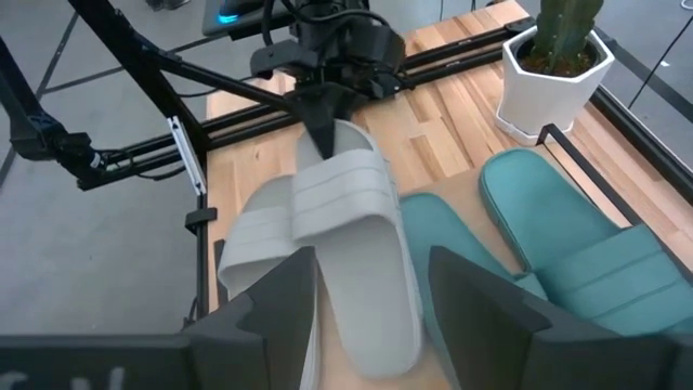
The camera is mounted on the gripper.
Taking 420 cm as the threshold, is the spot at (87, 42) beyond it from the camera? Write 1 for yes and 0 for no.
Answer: 0
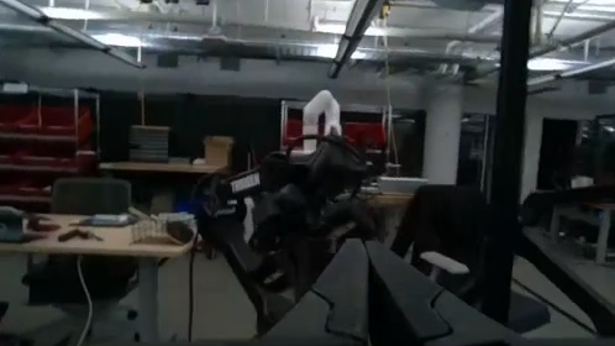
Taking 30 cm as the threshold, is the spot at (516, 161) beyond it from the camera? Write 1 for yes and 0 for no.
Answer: 1
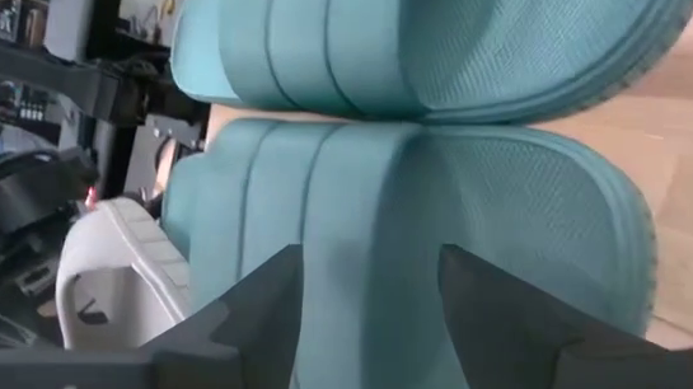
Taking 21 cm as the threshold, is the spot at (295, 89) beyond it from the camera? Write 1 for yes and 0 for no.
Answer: 0
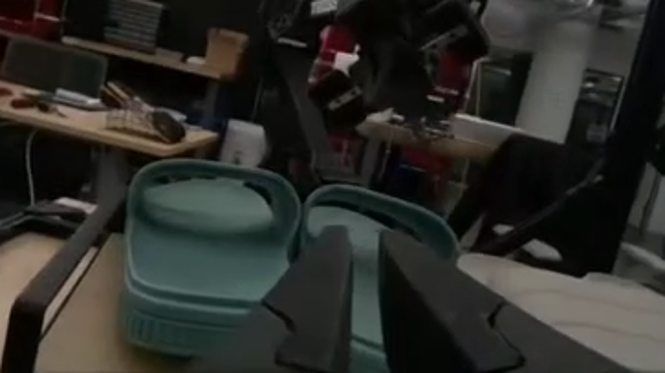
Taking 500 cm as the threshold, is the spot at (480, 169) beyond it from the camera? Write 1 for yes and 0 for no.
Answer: 0
